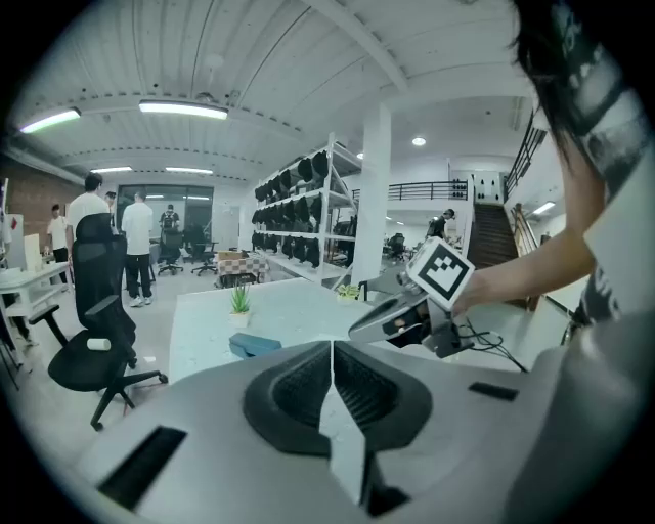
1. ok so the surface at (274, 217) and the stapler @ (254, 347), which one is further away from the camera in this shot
the surface at (274, 217)
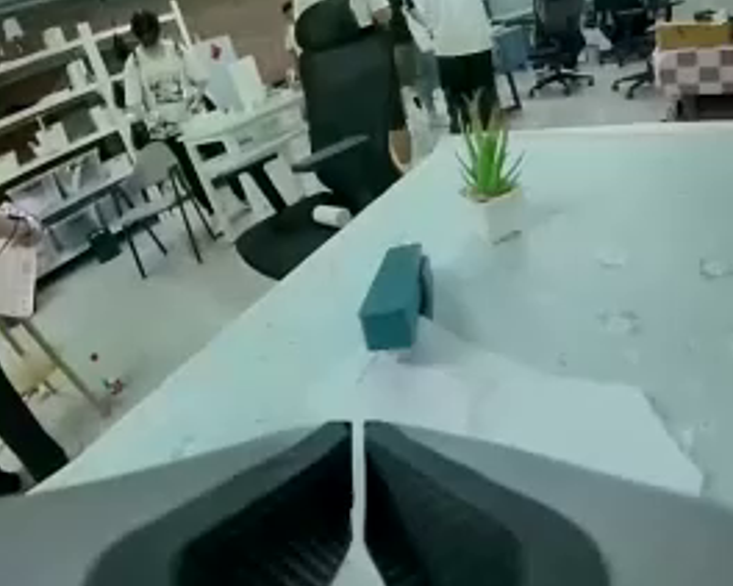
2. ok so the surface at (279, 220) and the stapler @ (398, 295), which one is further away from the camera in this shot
the surface at (279, 220)
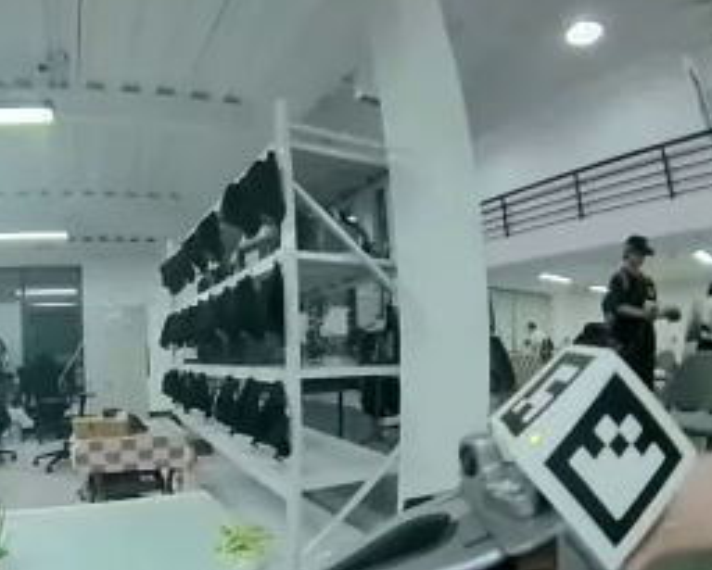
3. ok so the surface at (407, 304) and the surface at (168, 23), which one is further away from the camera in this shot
the surface at (168, 23)
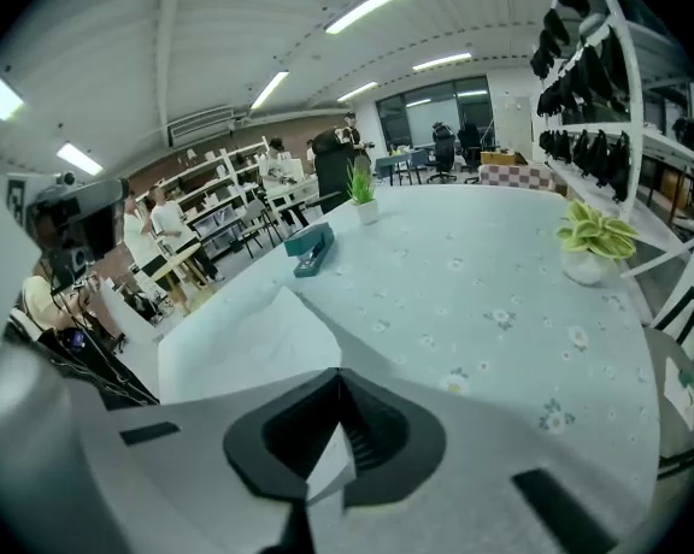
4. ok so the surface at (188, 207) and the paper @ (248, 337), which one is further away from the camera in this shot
the surface at (188, 207)
